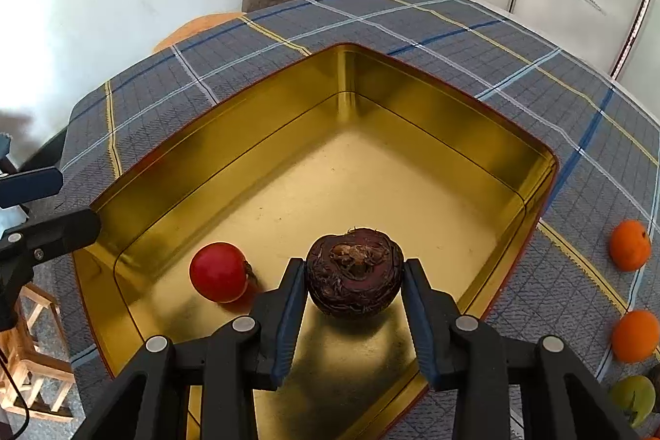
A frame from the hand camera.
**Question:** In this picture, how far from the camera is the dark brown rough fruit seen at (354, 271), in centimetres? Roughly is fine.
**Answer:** Roughly 10 cm.

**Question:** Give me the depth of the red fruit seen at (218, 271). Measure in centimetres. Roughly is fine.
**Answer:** I'd estimate 13 cm.

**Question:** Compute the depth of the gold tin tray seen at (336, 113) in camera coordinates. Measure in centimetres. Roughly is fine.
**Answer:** Estimated at 23 cm.

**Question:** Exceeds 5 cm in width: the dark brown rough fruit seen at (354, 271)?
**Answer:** no

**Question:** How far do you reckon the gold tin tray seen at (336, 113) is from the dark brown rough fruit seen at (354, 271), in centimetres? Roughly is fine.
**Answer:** Roughly 15 cm.

